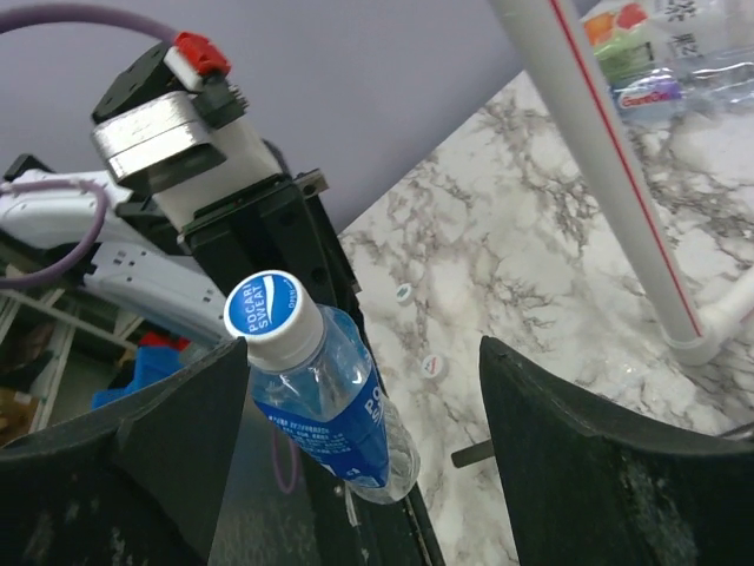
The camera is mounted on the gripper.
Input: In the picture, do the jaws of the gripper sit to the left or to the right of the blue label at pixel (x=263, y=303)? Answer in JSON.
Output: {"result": "right"}
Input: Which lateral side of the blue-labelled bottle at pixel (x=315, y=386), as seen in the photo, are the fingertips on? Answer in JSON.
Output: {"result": "right"}
